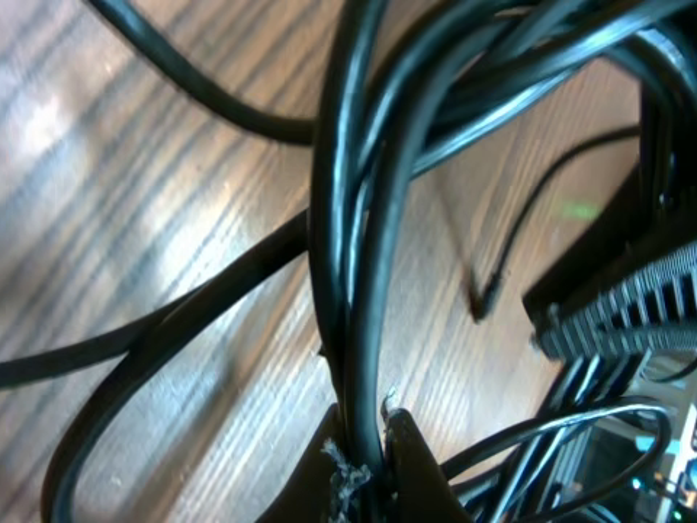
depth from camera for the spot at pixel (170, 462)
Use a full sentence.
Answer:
From the lens, the spot at pixel (170, 462) is about 14.0cm away.
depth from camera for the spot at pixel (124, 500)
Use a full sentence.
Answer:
From the lens, the spot at pixel (124, 500) is about 13.2cm away.
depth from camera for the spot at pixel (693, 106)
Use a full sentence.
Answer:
From the lens, the spot at pixel (693, 106) is about 10.3cm away.
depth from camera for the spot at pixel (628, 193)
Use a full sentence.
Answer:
From the lens, the spot at pixel (628, 193) is about 13.3cm away.
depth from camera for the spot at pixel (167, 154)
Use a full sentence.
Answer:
From the lens, the spot at pixel (167, 154) is about 12.1cm away.
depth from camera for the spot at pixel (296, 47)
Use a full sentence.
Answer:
From the lens, the spot at pixel (296, 47) is about 14.0cm away.
